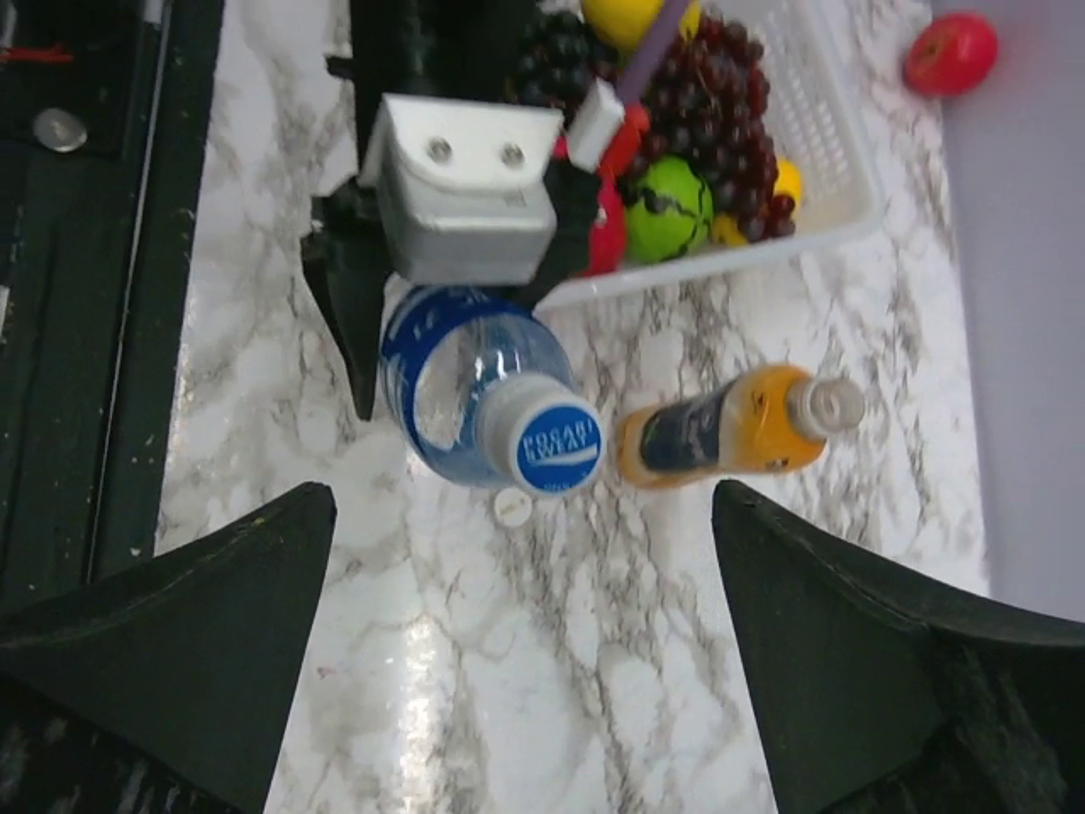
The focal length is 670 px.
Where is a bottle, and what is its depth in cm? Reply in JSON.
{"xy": [767, 423], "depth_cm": 35.6}
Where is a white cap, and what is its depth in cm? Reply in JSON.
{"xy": [539, 433], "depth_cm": 17.3}
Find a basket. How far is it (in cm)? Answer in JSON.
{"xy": [811, 119], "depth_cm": 54.9}
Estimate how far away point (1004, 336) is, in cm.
63.9
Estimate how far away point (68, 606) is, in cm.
8.2
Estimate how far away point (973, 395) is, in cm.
66.0
